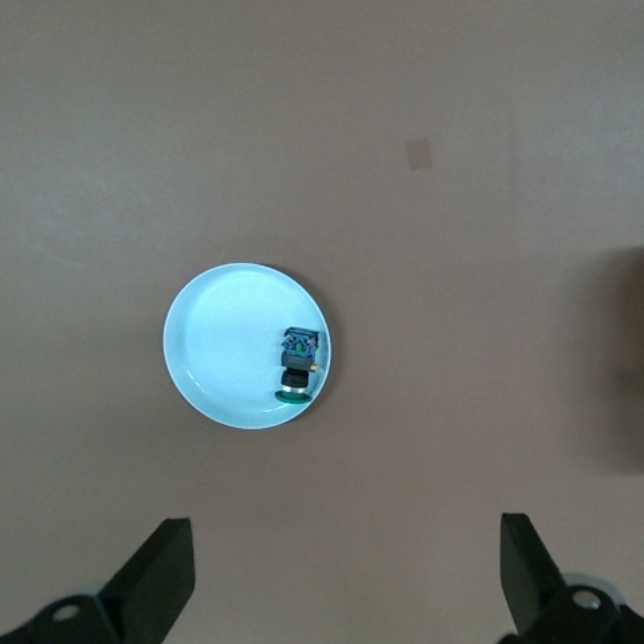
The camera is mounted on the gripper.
Prompt: In the photo, does the blue plate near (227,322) appear to the left of the hand?
A: No
B: Yes
Response: B: Yes

Prompt: How far should I advance the hand so its fingertips are level with the blue plate?
A: 16.3 in
B: 9.6 in
Response: A: 16.3 in

Prompt: How far above or below the gripper's pointing line is the blue plate in the wrist camera image?
A: up: 1.3 in
B: down: 1.3 in
Response: A: up: 1.3 in

